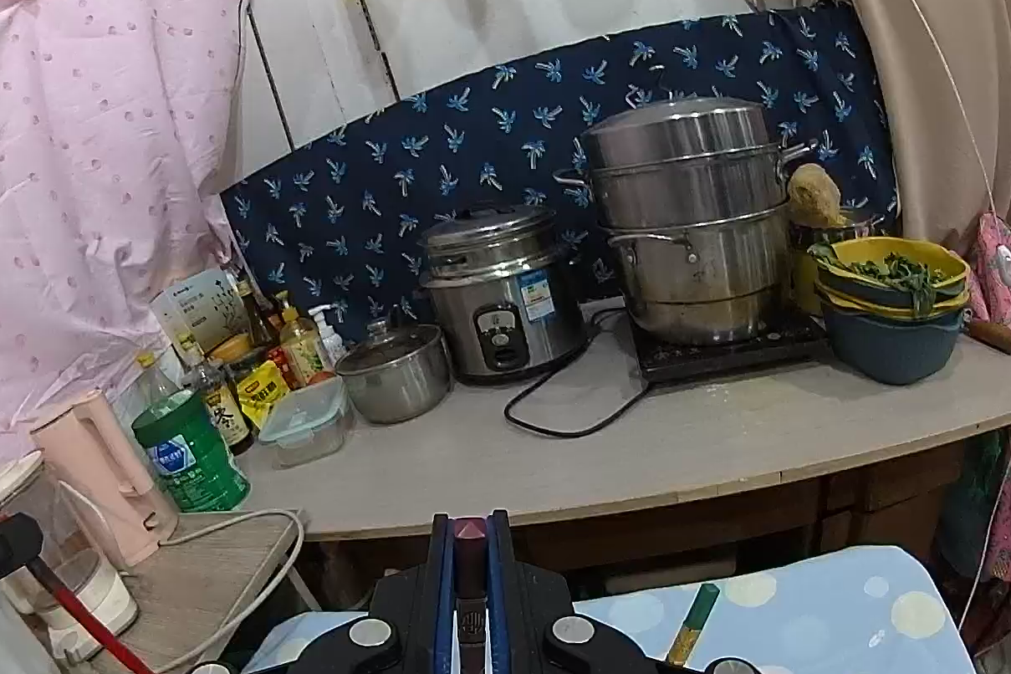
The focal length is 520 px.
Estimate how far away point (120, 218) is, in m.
0.802
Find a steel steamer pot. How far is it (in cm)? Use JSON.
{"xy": [684, 182], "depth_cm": 55.5}
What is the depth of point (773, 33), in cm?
67.2
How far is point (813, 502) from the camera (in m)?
0.594
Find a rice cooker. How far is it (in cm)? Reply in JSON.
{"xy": [498, 280], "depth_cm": 76.1}
